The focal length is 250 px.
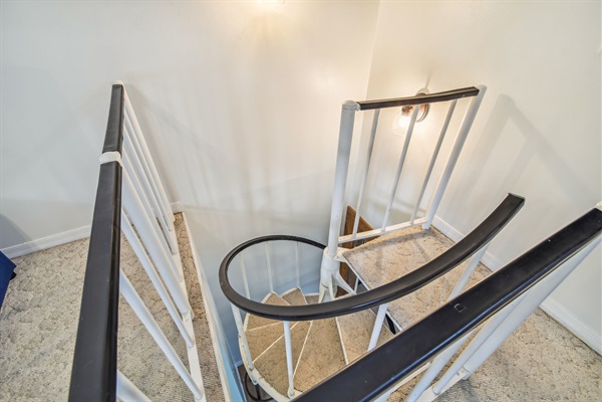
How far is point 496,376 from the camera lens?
3.78 feet

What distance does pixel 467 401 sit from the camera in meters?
1.05

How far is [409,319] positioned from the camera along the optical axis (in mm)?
1425

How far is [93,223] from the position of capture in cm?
53

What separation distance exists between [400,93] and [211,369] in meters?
2.11

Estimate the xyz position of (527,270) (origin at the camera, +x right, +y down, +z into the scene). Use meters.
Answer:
(0.48, 0.15, 0.53)

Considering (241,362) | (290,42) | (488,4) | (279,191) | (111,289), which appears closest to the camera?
(111,289)

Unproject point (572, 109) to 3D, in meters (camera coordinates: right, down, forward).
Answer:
(1.22, -0.41, 1.12)

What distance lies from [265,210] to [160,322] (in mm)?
1383

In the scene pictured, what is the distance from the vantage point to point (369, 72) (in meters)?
2.09

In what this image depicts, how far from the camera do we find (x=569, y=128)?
45.2 inches

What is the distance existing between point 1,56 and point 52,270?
1126 millimetres

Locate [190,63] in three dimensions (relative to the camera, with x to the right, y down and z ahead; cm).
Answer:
(-69, -86, 156)

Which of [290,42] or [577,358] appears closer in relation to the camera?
[577,358]

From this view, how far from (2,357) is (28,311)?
0.75 ft

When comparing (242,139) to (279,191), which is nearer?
(242,139)

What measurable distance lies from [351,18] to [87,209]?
7.51 ft

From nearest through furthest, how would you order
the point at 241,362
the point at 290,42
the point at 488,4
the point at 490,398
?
1. the point at 490,398
2. the point at 488,4
3. the point at 290,42
4. the point at 241,362

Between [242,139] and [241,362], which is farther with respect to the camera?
[241,362]

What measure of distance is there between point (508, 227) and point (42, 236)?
2.90 meters

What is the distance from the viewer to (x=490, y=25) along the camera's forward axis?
1.32m

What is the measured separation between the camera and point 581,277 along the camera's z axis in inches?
48.4

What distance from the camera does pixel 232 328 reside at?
3.22 m
